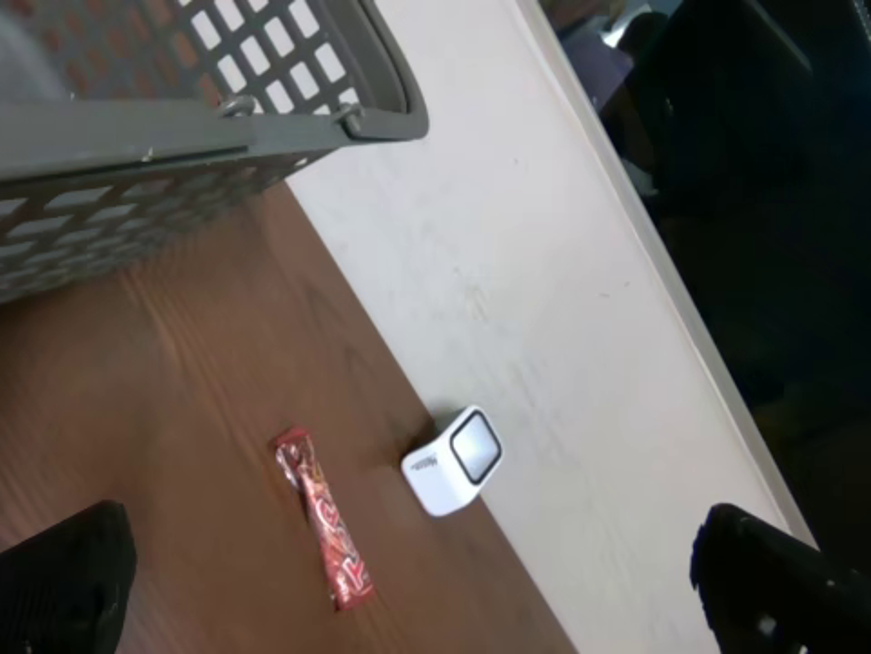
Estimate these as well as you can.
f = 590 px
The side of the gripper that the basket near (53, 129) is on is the left.
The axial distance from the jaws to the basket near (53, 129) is 5.6 centimeters.
